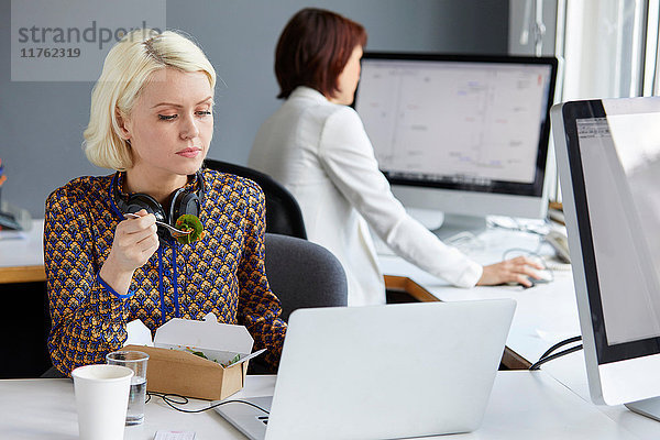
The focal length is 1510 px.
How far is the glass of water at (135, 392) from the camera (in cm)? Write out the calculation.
Edge pixels: (129, 350), (129, 425)
True size: about 11.5 cm
Size in pixels = 425 - 350 = 75 px
Depth = focal length * true size / size in pixels = 1510 * 11.5 / 75 = 231.5 cm
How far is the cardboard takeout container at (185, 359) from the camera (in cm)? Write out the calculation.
Edge pixels: (127, 333), (262, 352)
True size: about 21.9 cm
Size in pixels = sqrt((262 - 127)^2 + (352 - 333)^2) = 136 px
Depth = focal length * true size / size in pixels = 1510 * 21.9 / 136 = 243.2 cm
